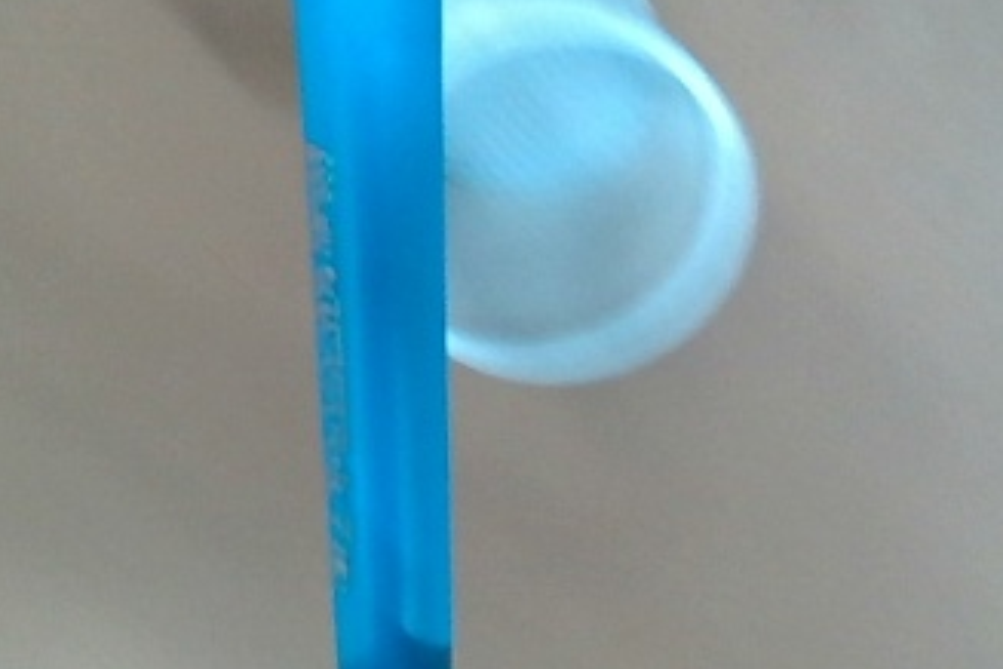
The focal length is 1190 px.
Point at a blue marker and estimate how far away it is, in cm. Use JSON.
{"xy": [381, 357], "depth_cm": 12.8}
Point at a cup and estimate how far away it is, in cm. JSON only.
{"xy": [596, 194], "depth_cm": 33.8}
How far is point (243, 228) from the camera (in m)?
0.368
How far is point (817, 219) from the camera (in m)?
0.380
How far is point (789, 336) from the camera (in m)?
0.402
